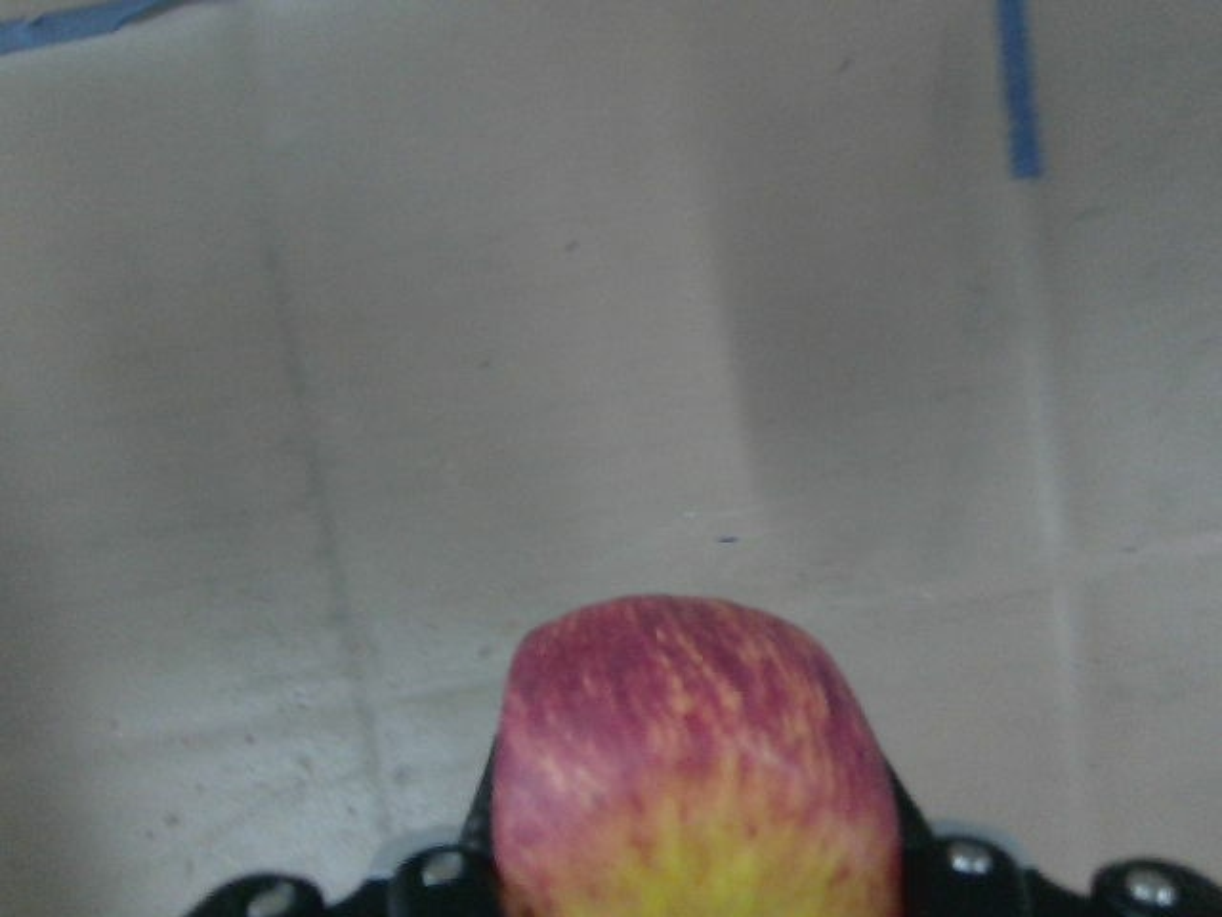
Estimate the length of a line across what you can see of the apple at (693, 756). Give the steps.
Real size ≈ 5.8 cm
Endpoints: (495, 756), (883, 756)
Size in pixels = 883 − 495 = 388 px
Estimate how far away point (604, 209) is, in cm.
29.1
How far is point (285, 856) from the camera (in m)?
0.310
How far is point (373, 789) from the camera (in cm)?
30.8
